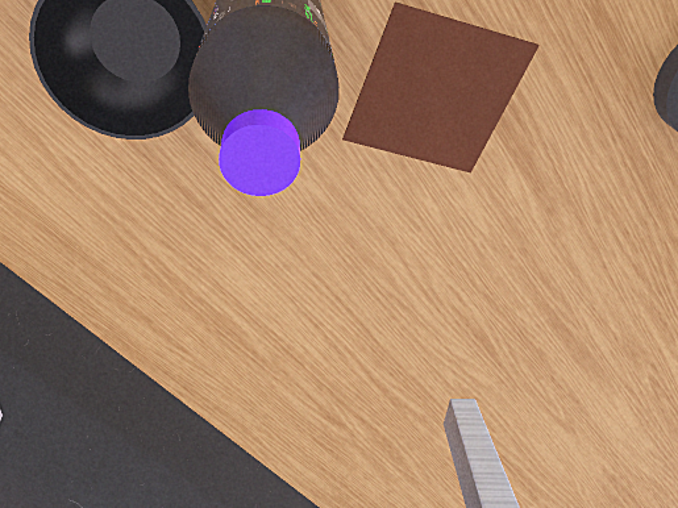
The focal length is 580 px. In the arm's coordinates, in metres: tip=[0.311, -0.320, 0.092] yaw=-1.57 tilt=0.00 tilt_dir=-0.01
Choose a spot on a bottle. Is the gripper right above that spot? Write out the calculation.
Bottle: at (265, 74)
Spot straight below the gripper: (246, 170)
Offset right in the image ≈ 0.006 m
Offset up in the image ≈ 0.024 m
Image right, in the arm's axes = (cos(yaw), sin(yaw)) = (cos(-1.57), sin(-1.57)) = (0.001, -1.000)
Image up, in the arm's axes = (-sin(yaw), cos(yaw)) = (1.000, 0.001)
Move = offset right × image right + offset up × image up = 0.006 × (0.001, -1.000) + 0.024 × (1.000, 0.001) = (0.024, -0.006) m
New position = tip + move = (0.311, -0.320) + (0.024, -0.006) = (0.335, -0.326) m
Distance to move = √(0.024² + (-0.006)²) = 0.025 m
Lined up (within 0.02 m)? 0.025 ≥ 0.02, so no
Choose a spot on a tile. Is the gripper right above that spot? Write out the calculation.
Tile: at (437, 88)
Spot straight below the gripper: (246, 170)
Offset right in the image ≈ 0.128 m
Offset up in the image ≈ -0.049 m (measured in the arm's xy plane; from this camera angle, the point appears above the landing spot)
Image right, in the arm's axes = (cos(yaw), sin(yaw)) = (cos(-1.57), sin(-1.57)) = (0.001, -1.000)
Image up, in the arm's axes = (-sin(yaw), cos(yaw)) = (1.000, 0.001)
Move = offset right × image right + offset up × image up = 0.128 × (0.001, -1.000) + (-0.049) × (1.000, 0.001) = (-0.049, -0.128) m
New position = tip + move = (0.311, -0.320) + (-0.049, -0.128) = (0.262, -0.448) m
Distance to move = √((-0.049)² + (-0.128)²) = 0.137 m
Lined up (within 0.02 m)? 0.137 ≥ 0.02, so no
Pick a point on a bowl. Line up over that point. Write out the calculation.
Bowl: at (117, 48)
Spot straight below the gripper: (246, 170)
Offset right in the image ≈ -0.100 m
Offset up in the image ≈ -0.024 m (measured in the arm's xy plane; from this camera angle, the point appears above the landing spot)
Image right, in the arm's axes = (cos(yaw), sin(yaw)) = (cos(-1.57), sin(-1.57)) = (0.001, -1.000)
Image up, in the arm's axes = (-sin(yaw), cos(yaw)) = (1.000, 0.001)
Move = offset right × image right + offset up × image up = -0.100 × (0.001, -1.000) + (-0.024) × (1.000, 0.001) = (-0.024, 0.100) m
New position = tip + move = (0.311, -0.320) + (-0.024, 0.100) = (0.287, -0.220) m
Distance to move = √((-0.024)² + 0.100²) = 0.103 m
Lined up already (within 0.02 m)? 0.103 ≥ 0.02, so no
